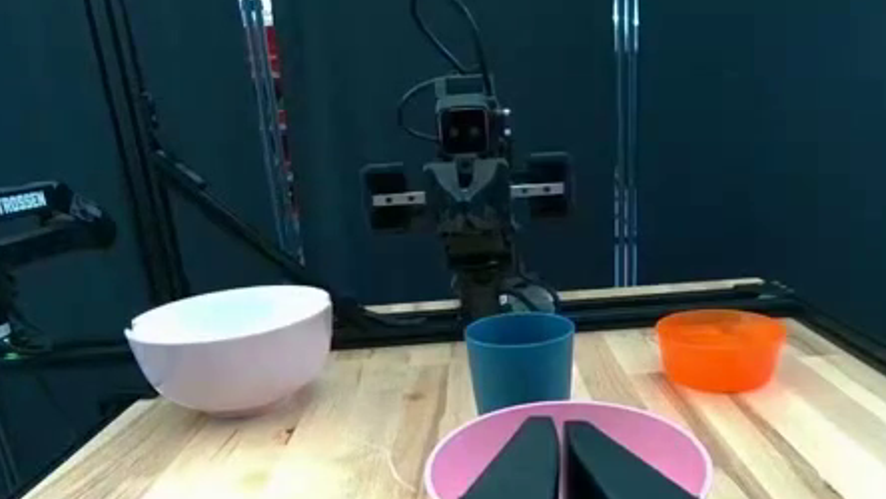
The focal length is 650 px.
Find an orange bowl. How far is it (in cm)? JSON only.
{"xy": [719, 344], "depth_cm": 58.7}
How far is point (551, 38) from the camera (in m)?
1.498
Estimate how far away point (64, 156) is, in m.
1.526
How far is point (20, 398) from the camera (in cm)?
166.8
